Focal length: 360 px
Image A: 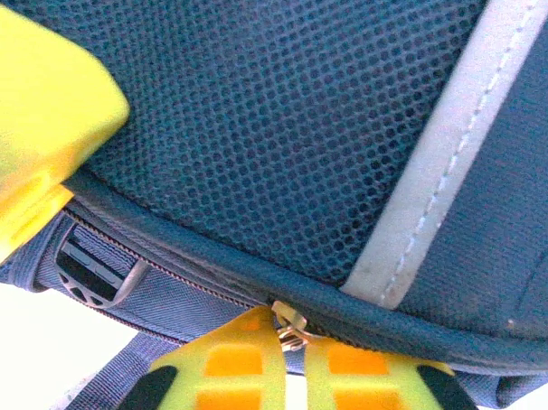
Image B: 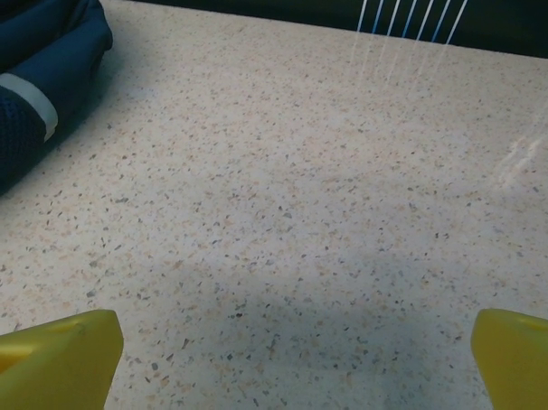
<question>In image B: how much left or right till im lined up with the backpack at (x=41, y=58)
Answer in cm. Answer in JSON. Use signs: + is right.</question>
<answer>{"right_cm": -15.0}</answer>
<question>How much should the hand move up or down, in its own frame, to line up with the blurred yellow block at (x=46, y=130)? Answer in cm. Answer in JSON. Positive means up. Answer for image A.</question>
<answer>{"up_cm": 5.7}</answer>
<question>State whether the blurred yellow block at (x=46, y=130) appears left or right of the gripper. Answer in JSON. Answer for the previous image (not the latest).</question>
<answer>{"estimate": "left"}</answer>
